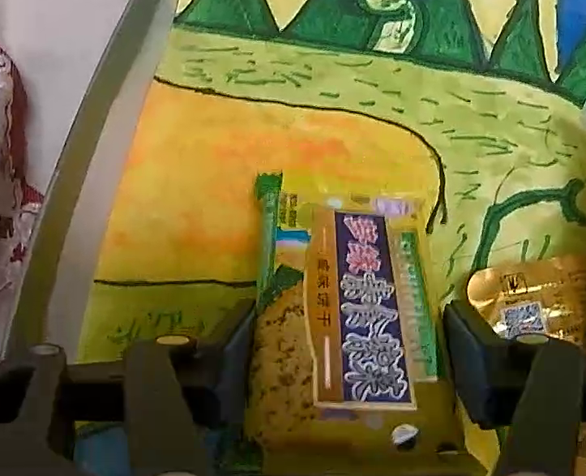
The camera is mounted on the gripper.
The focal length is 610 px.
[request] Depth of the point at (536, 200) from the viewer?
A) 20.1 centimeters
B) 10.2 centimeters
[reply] A
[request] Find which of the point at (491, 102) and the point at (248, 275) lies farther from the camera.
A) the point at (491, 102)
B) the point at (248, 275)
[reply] A
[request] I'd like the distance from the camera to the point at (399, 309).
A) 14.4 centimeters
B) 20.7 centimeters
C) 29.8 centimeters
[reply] A
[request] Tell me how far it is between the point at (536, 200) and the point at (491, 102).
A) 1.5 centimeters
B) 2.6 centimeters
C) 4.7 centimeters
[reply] C
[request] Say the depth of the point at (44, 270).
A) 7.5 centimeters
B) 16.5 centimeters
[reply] B
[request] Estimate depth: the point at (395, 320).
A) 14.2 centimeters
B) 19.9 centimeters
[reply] A
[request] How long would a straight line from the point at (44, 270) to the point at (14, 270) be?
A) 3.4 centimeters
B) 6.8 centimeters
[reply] A
